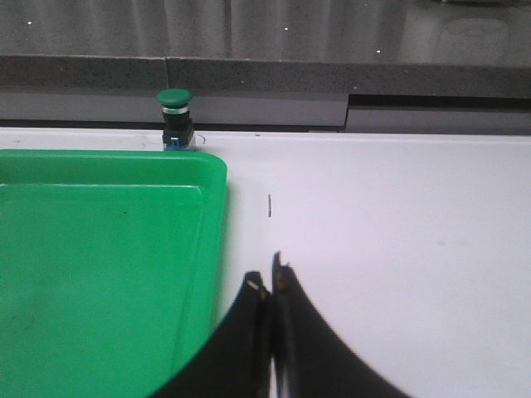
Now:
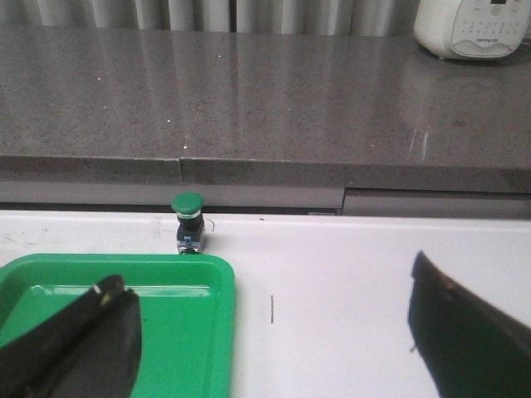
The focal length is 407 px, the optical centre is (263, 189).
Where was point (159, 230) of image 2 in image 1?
[144, 142]
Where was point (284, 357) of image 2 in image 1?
[283, 246]
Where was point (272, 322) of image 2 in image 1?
[269, 217]
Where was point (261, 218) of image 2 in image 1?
[257, 134]
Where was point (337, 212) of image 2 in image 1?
[339, 130]
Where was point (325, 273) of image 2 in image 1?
[328, 176]
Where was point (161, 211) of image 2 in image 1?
[148, 127]
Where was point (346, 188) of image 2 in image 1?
[350, 96]
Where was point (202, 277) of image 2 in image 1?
[190, 175]
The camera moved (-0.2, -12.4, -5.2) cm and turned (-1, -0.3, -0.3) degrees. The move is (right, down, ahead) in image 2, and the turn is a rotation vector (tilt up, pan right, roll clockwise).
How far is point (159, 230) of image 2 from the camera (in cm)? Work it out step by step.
Same point in image 1: (144, 142)
Lens distortion: small
Corrected for the turn = (144, 142) rotated by (1, 0.3, 0.3) degrees = (146, 134)
Disparity in y = 134 - 230 = -96 px
Pixels from centre = 134 - 189 = -55 px
Depth = (focal length * move down - pixels from centre * move ahead) / disparity = (407 * (-12.4) - (-55) * (-5.2)) / (-96) = (-5046.8 - 286) / (-96) = -5332.8 / (-96) = 55.6 cm
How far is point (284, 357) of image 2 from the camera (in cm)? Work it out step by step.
Same point in image 1: (283, 246)
Lens distortion: small
Corrected for the turn = (283, 246) rotated by (1, 0.3, 0.3) degrees = (285, 239)
Disparity in y = 239 - 357 = -118 px
Pixels from centre = 239 - 189 = 50 px
Depth = (focal length * move down - pixels from centre * move ahead) / disparity = (407 * (-12.4) - 50 * (-5.2)) / (-118) = (-5046.8 - (-260)) / (-118) = -4786.8 / (-118) = 40.6 cm
